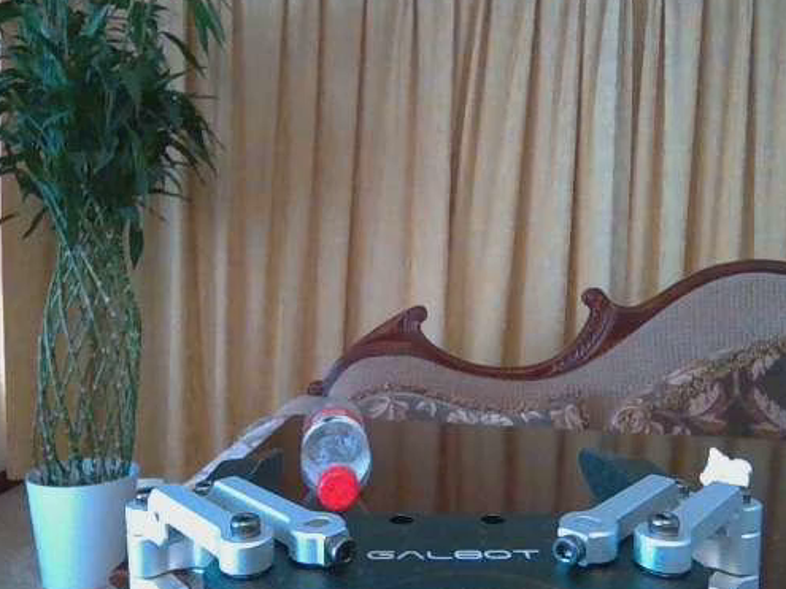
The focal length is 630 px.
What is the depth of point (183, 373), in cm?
256.8
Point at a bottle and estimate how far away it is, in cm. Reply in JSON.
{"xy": [332, 450], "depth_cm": 55.3}
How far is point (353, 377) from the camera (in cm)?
195.9
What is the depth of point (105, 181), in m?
1.860
